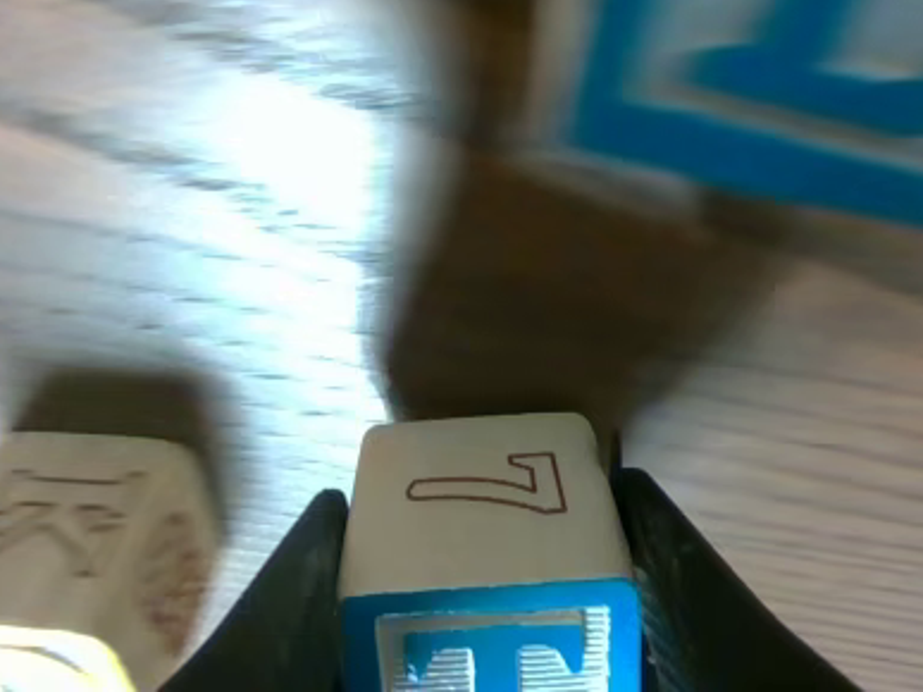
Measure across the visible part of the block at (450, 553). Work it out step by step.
True size ≈ 2.8 cm
Opposite edges: (344, 553), (626, 553)
Size in the image = 626 - 344 = 282 px
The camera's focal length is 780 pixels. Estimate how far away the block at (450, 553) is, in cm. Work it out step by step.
Depth = focal length · true size / size in the image = 780 · 2.8 / 282 = 7.7 cm
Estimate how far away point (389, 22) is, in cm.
7.6
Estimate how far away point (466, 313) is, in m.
0.096
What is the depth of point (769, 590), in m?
0.124
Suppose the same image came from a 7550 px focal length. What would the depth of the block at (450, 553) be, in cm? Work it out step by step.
Depth = focal length · true size / size in the image = 7550 · 2.8 / 282 = 75.0 cm
